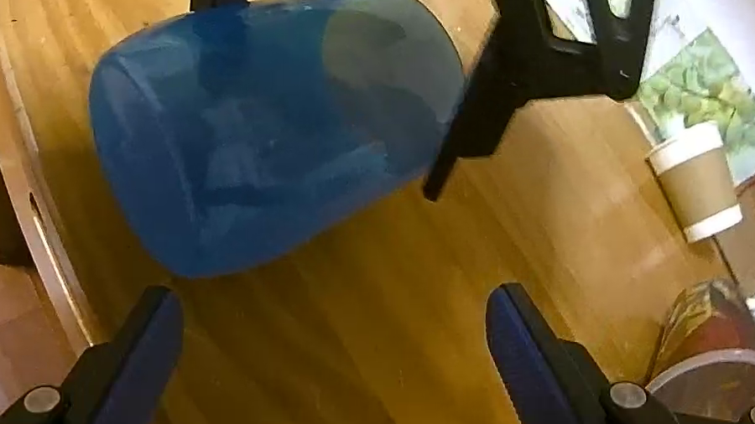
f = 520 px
Measured from the camera, the farther of the blue cup @ (242, 129) and the paper cup @ (689, 163) is the paper cup.
From the image, the width of the blue cup @ (242, 129) is estimated at 6.1 cm.
